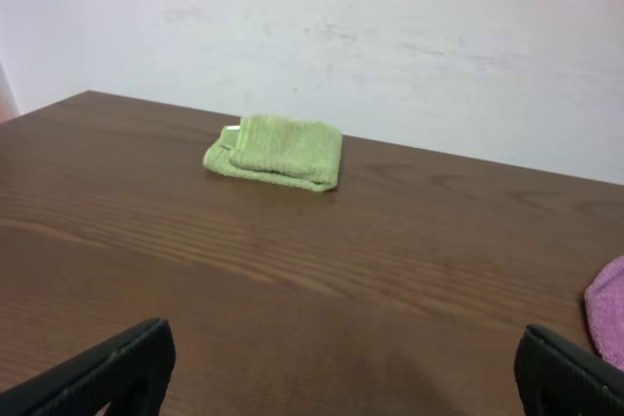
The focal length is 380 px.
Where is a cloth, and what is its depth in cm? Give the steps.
Location: (282, 150)
Opposite edges: (219, 139), (338, 160)
Span in the image = √((338 - 219)² + (160 - 139)²) = 121 px
Physical span ≈ 15.9 cm
Depth = focal length · physical span / span in the image = 380 · 15.9 / 121 = 49.9 cm
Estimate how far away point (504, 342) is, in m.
0.306
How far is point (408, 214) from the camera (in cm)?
44.8
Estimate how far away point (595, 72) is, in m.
0.536
